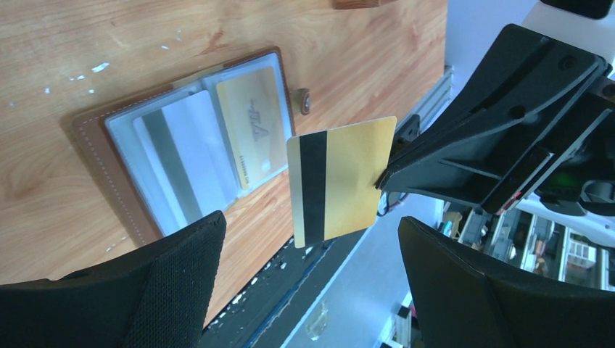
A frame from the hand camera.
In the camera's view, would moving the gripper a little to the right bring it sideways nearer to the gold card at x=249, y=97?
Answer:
no
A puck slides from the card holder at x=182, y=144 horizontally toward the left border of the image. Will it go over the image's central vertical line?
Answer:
no
